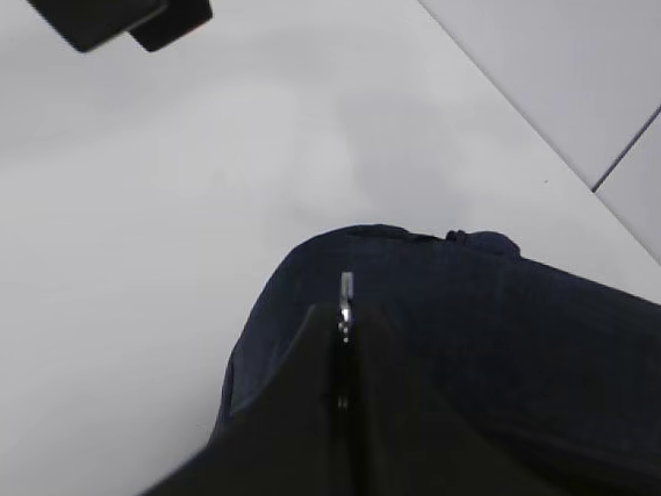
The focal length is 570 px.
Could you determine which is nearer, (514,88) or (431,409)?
(431,409)

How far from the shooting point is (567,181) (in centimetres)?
50.8

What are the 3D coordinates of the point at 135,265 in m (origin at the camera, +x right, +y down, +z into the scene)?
(-0.130, 0.011, 0.386)

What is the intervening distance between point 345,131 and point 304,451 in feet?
1.468

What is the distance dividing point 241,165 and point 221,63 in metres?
0.133

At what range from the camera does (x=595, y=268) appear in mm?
450

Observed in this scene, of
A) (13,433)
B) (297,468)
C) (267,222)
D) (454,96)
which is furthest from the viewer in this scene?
(454,96)

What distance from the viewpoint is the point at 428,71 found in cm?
57.9

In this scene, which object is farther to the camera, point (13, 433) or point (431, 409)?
point (13, 433)

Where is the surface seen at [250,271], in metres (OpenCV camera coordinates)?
(-0.055, 0.016, 0.397)

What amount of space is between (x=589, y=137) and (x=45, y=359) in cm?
46.0

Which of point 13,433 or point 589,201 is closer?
point 13,433

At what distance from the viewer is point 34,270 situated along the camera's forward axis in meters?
0.374

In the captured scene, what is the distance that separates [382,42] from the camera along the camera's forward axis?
59.6 centimetres

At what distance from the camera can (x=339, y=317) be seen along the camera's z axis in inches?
4.49

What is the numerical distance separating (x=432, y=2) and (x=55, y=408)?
57.4 centimetres

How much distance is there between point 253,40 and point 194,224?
0.240 m

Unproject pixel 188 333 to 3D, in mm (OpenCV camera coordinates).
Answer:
(-88, 54, 363)

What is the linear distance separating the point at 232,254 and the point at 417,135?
0.705 ft

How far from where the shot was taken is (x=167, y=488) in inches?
2.52

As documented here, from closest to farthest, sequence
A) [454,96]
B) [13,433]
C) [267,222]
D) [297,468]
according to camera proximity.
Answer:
[297,468], [13,433], [267,222], [454,96]

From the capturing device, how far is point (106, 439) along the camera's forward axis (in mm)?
320

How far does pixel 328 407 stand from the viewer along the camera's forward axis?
0.280ft
